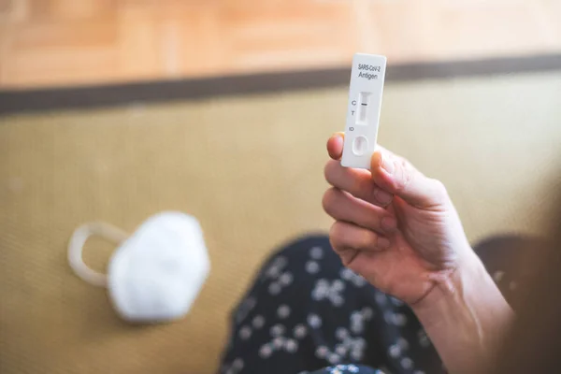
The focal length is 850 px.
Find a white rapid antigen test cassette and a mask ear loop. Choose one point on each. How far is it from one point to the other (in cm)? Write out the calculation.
White rapid antigen test cassette: at (363, 109), depth: about 58.0 cm
Mask ear loop: at (79, 246), depth: about 99.1 cm
Difference across the image: about 31.4 cm
Depth difference = 99.1 - 58.0 = 41.1 cm
Straight-line distance = sqrt(difference across the image^2 + depth difference^2) = sqrt(31.4^2 + 41.1^2) = 51.7 cm
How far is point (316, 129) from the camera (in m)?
1.109
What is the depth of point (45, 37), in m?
1.207
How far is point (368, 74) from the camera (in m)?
0.575
